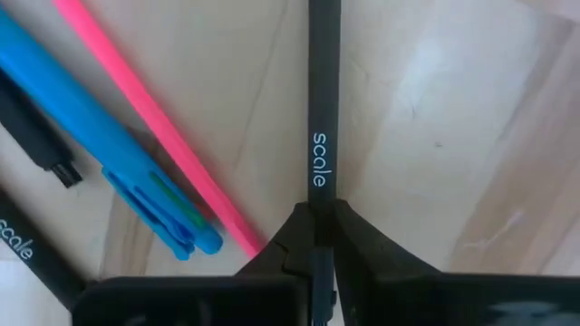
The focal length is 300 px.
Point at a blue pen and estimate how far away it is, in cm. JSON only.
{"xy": [154, 196], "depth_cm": 10.1}
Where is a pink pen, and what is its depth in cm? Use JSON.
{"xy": [97, 39], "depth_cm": 9.3}
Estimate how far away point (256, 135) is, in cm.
10.0
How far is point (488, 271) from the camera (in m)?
0.110
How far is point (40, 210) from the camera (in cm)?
11.4
